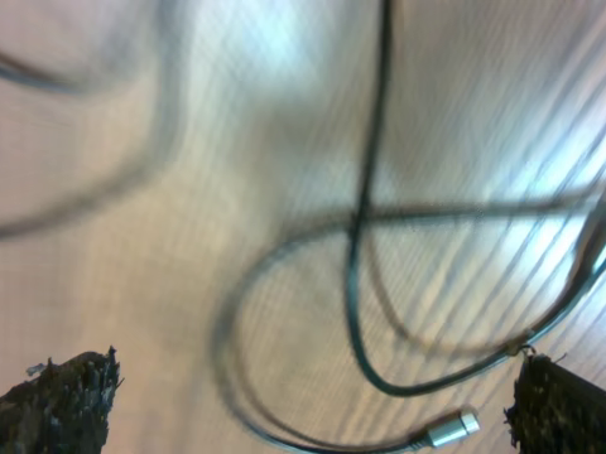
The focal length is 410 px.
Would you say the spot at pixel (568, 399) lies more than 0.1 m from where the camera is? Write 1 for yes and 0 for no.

0

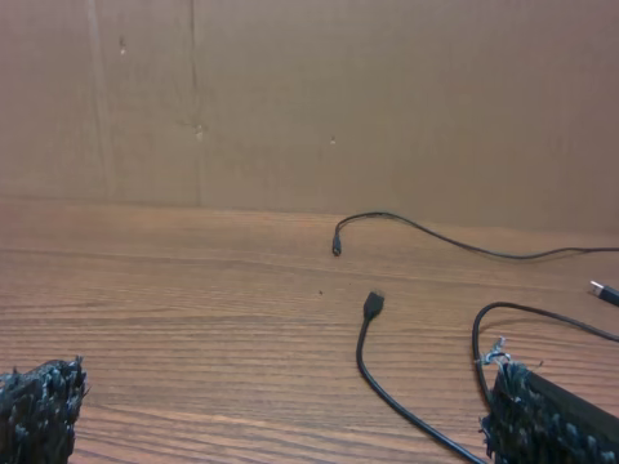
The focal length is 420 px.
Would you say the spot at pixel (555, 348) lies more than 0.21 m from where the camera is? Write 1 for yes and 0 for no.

1

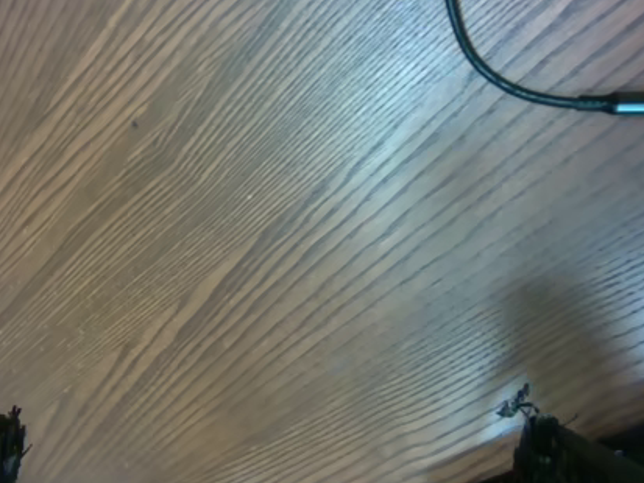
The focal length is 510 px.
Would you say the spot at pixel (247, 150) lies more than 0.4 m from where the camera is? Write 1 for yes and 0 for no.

0

